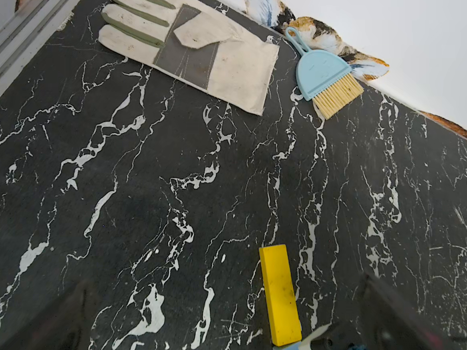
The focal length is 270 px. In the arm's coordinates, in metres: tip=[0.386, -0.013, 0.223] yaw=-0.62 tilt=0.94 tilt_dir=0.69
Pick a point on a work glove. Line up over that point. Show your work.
Work glove: pixel (190, 41)
Where the gripper would land: (162, 276)
Offset right in the picture ≈ 0.010 m
Offset up in the picture ≈ 0.284 m
Picture right, in the arm's axes = (cos(yaw), sin(yaw)) = (cos(-0.62), sin(-0.62)) = (0.814, -0.581)
Picture up, in the arm's axes = (-sin(yaw), cos(yaw)) = (0.581, 0.814)
Move = offset right × picture right + offset up × picture up = 0.010 × (0.814, -0.581) + 0.284 × (0.581, 0.814) = (0.173, 0.225) m
Target = tip + move = (0.386, -0.013) + (0.173, 0.225) = (0.559, 0.212) m
Length of the move = √(0.173² + 0.225²) = 0.284 m
Lined up before the move (within 0.02 m)? 0.284 ≥ 0.02, so no
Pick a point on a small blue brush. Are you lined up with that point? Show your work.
Small blue brush: pixel (325, 75)
Where the gripper would land: (162, 276)
Offset right in the picture ≈ 0.235 m
Offset up in the picture ≈ 0.278 m
Picture right, in the arm's axes = (cos(yaw), sin(yaw)) = (cos(-0.62), sin(-0.62)) = (0.814, -0.581)
Picture up, in the arm's axes = (-sin(yaw), cos(yaw)) = (0.581, 0.814)
Move = offset right × picture right + offset up × picture up = 0.235 × (0.814, -0.581) + 0.278 × (0.581, 0.814) = (0.353, 0.090) m
Target = tip + move = (0.386, -0.013) + (0.353, 0.090) = (0.739, 0.077) m
Length of the move = √(0.353² + 0.090²) = 0.364 m
Lined up (within 0.02 m)? 0.364 ≥ 0.02, so no
